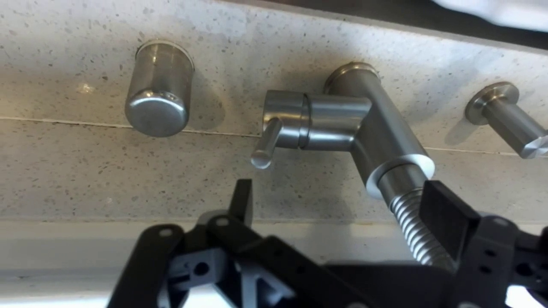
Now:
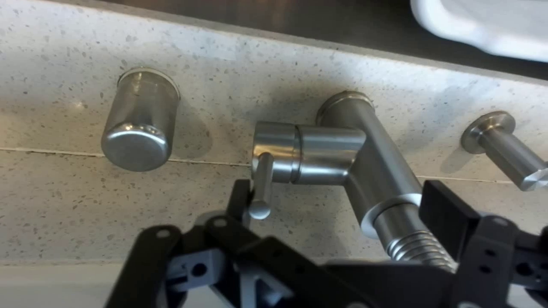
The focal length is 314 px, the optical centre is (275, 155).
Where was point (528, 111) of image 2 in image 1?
[532, 82]
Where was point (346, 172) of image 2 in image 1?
[352, 138]
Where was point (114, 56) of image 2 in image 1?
[132, 28]
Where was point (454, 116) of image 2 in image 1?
[459, 86]
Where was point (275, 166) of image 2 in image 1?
[283, 131]
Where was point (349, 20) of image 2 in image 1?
out of view
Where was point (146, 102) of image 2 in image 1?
[164, 72]
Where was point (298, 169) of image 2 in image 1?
[306, 135]
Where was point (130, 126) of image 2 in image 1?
[151, 93]
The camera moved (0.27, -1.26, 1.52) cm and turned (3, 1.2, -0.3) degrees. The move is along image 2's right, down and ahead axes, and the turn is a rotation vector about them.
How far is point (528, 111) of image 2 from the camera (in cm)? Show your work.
Same point in image 1: (532, 82)
Lens distortion: small
Without the rotation = (532, 82) rotated by (-3, -1.2, 0.3) degrees = (519, 101)
Shift in y = 101 - 111 = -10 px
Pixels from centre = 101 - 155 = -54 px
Depth = (focal length × move down - pixels from centre × move ahead) / shift = (314 × (-1.26) - (-54) × 1.52) / (-10) = (-395.64 - (-82.08)) / (-10) = -313.56 / (-10) = 31.4 cm
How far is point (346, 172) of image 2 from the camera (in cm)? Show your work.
Same point in image 1: (352, 138)
Lens distortion: small
Without the rotation = (352, 138) rotated by (-3, -1.2, 0.3) degrees = (345, 155)
Shift in y = 155 - 172 = -17 px
Pixels from centre = 155 - 155 = 0 px
Depth = (focal length × move down - pixels from centre × move ahead) / shift = (314 × (-1.26) - 0 × 1.52) / (-17) = (-395.64 - 0) / (-17) = -395.64 / (-17) = 23.3 cm
